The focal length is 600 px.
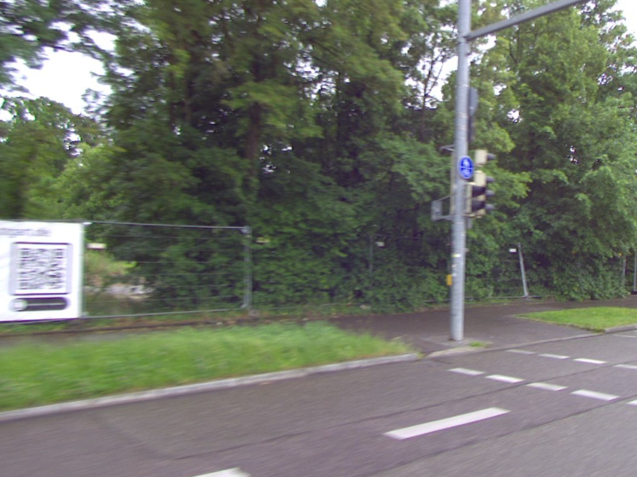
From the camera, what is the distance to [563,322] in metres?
13.8

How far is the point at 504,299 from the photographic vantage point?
18759 millimetres

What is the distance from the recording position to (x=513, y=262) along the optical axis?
19.9m

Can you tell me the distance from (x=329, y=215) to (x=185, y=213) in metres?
3.32

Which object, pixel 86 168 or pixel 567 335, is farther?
pixel 86 168

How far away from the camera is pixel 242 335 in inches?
351

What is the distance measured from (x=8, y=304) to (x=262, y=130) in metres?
6.00

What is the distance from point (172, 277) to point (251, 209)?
2.46m

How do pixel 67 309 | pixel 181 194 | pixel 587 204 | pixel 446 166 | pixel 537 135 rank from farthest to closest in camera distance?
pixel 537 135
pixel 587 204
pixel 446 166
pixel 181 194
pixel 67 309

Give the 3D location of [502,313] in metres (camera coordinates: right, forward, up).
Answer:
(4.85, 15.28, -1.92)

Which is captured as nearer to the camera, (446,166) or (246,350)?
(246,350)

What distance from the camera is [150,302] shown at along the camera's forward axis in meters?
13.3

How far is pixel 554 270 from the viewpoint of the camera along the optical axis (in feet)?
67.6

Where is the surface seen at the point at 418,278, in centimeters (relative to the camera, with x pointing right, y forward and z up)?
(285, 1675, -109)

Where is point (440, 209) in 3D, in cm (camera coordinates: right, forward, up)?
(255, 1231, 59)

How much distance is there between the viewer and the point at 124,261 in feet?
47.6

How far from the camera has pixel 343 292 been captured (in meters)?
15.3

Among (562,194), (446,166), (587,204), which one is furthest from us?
(562,194)

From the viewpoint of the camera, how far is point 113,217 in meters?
14.1

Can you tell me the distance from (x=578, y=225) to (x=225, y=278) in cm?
1252

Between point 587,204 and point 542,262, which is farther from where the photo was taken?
point 542,262

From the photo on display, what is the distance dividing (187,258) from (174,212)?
8.52ft

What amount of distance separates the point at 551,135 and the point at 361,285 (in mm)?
11193
